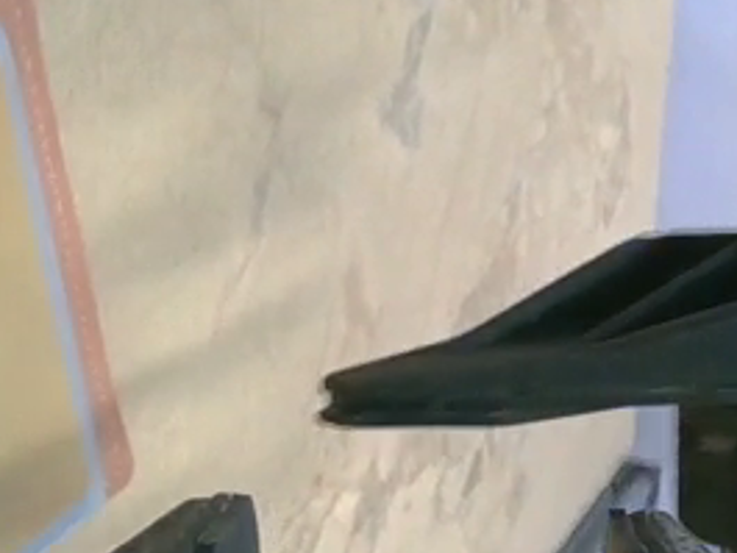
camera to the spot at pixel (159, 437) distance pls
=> That's 27.7 centimetres.
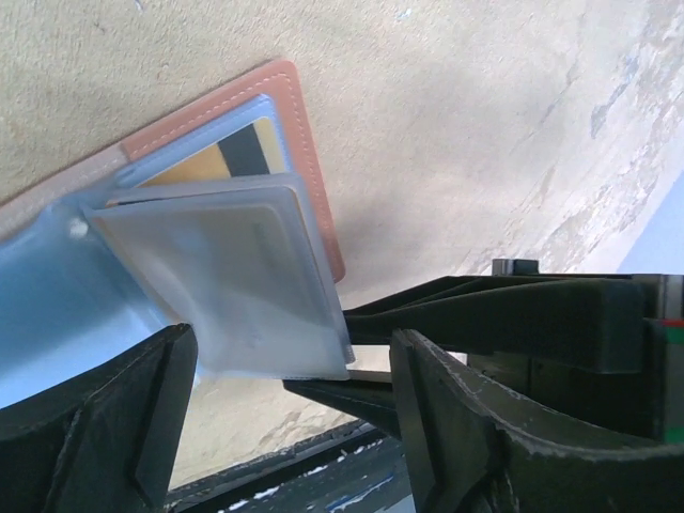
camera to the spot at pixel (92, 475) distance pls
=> That's 7.6 centimetres.
